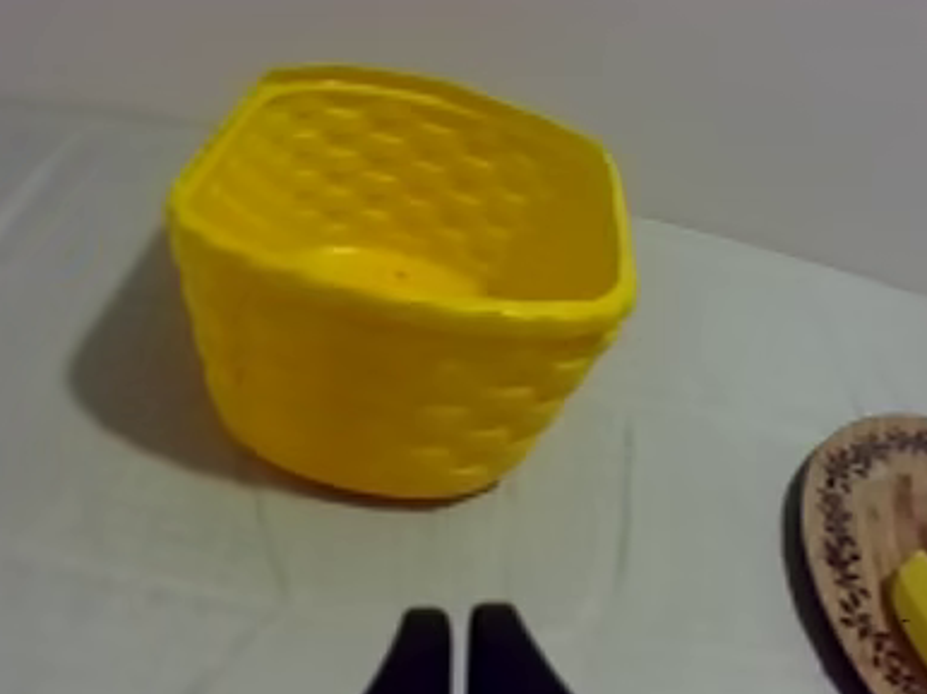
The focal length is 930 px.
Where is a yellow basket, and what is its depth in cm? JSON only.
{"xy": [402, 224], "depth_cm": 54.5}
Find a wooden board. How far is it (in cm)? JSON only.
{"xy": [889, 493], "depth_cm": 49.2}
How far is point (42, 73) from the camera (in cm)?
61.3
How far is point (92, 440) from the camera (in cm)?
39.3
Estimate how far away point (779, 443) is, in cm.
52.2
